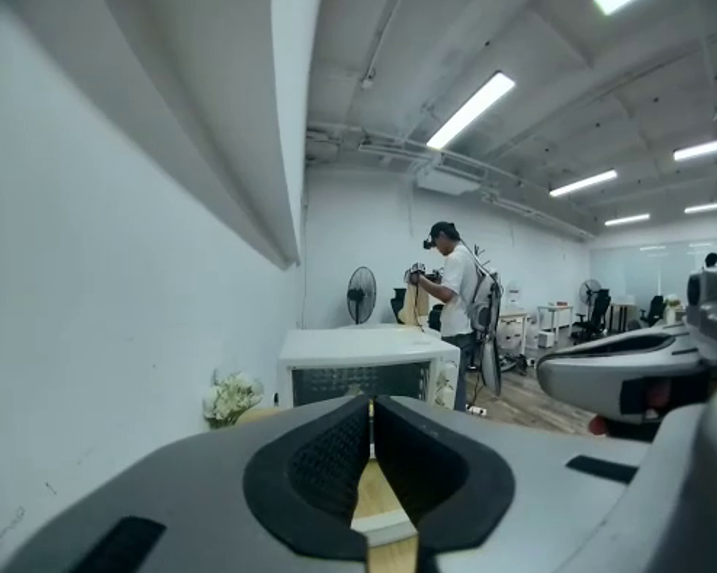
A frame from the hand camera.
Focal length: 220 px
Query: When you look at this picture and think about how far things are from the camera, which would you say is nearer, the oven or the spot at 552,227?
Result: the oven
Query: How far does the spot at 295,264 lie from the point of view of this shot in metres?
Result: 2.8 metres
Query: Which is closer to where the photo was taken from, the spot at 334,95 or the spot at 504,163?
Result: the spot at 334,95
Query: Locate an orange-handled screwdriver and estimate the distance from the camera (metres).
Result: not in view
